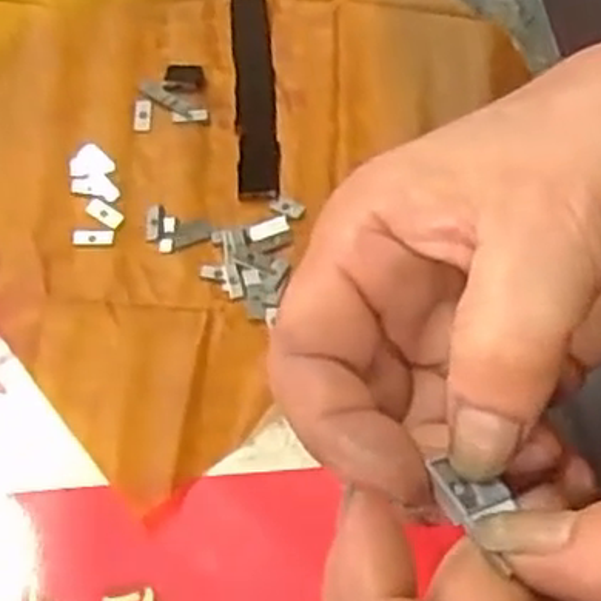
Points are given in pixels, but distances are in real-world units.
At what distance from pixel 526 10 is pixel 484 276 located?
20.8 centimetres

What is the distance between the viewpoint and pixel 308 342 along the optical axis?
224 millimetres

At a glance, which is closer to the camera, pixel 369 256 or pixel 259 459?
pixel 369 256

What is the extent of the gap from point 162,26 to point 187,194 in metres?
0.071

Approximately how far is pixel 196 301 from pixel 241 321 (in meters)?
0.016

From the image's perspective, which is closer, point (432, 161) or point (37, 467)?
point (432, 161)

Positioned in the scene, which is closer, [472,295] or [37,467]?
[472,295]

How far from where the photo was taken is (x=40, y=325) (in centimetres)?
31.1

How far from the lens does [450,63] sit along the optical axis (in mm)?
339

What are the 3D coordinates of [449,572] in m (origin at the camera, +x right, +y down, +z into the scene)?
(0.028, 0.052, 0.201)

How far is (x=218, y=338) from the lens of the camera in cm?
31.4

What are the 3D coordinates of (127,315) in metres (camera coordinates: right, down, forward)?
(-0.054, 0.005, 0.312)

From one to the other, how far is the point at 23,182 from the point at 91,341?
62 mm

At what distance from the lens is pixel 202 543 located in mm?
288

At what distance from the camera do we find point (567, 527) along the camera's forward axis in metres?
0.195

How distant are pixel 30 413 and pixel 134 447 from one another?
0.035m

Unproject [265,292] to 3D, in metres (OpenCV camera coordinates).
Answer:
(-0.011, -0.003, 0.321)

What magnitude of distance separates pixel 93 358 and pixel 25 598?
0.072 metres

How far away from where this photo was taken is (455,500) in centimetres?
21.1

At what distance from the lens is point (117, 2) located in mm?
361

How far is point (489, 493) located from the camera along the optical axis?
0.213 metres

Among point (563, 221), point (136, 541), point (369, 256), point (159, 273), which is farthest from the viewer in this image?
point (159, 273)

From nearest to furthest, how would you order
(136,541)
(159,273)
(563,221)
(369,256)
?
(563,221)
(369,256)
(136,541)
(159,273)
